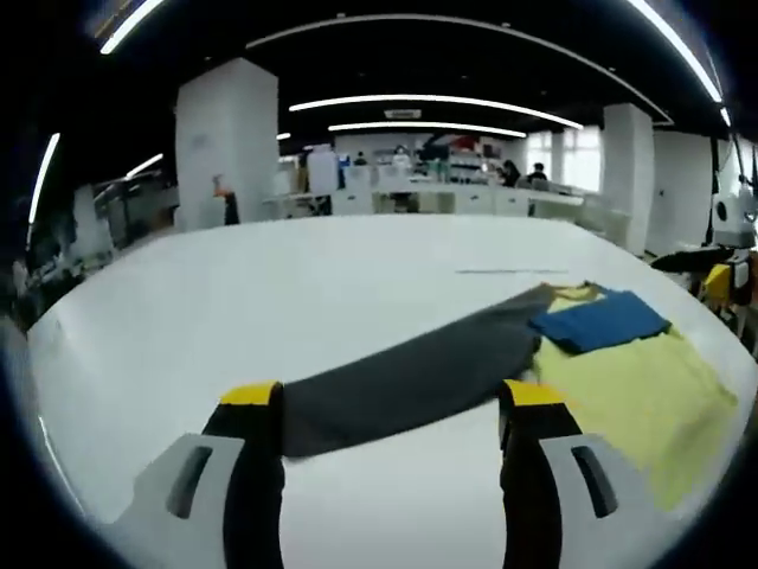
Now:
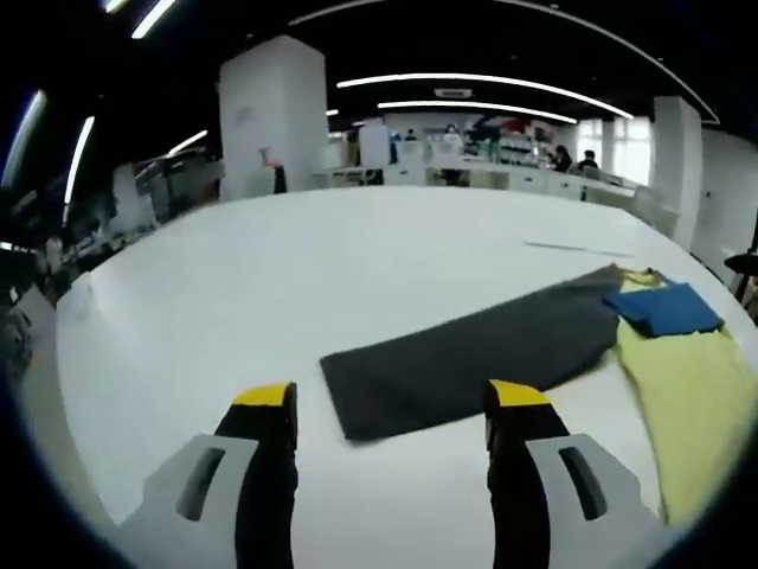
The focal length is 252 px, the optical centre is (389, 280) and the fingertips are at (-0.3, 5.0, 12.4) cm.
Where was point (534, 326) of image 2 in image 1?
[454, 353]
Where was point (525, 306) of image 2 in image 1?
[444, 335]
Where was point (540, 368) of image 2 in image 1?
[462, 389]
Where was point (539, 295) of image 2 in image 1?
[462, 323]
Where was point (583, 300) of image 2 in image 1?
[507, 324]
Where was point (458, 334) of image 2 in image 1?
[391, 362]
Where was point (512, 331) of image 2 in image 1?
[433, 359]
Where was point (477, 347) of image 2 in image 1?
[403, 375]
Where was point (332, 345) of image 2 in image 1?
[279, 373]
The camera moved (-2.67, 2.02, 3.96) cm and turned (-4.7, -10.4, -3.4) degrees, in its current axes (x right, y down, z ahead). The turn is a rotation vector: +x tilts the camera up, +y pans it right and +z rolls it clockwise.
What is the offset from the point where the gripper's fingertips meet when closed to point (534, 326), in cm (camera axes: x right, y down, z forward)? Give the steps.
Match in image 1: (454, 353)
Lens distortion: too large to triangulate
Depth by eye ≈ 21.9 cm
Right of the camera ≈ 14.6 cm
Down from the camera ≈ 4.6 cm
From the fingertips = (right, down, depth) - fingertips = (14.6, 4.6, 21.9) - (-0.3, 5.0, 12.4) = (14.9, -0.4, 9.5) cm
If I closed now, would that point be between the fingertips? no
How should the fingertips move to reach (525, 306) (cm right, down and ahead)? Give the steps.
Match in image 1: (444, 335)
Lens distortion: too large to triangulate
Depth by eye ≈ 24.7 cm
Right of the camera ≈ 14.9 cm
Down from the camera ≈ 2.9 cm
From the fingertips = (right, down, depth) - fingertips = (14.9, 2.9, 24.7) - (-0.3, 5.0, 12.4) = (15.2, -2.1, 12.3) cm
If I closed now, would that point be between the fingertips? no
